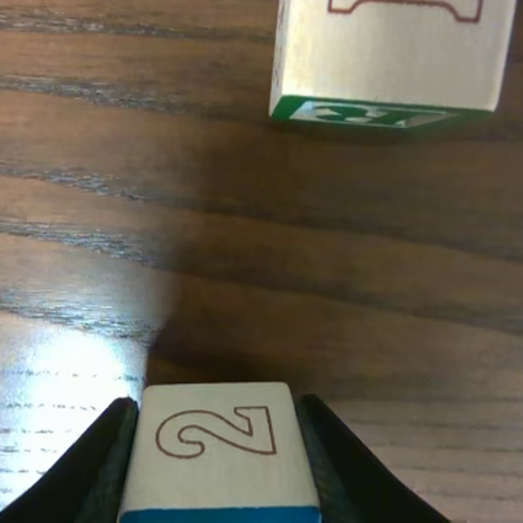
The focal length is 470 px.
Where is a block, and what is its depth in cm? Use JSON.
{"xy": [218, 458], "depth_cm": 7.5}
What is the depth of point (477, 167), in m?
0.09
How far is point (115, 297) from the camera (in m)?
0.10
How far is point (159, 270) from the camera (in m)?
0.10
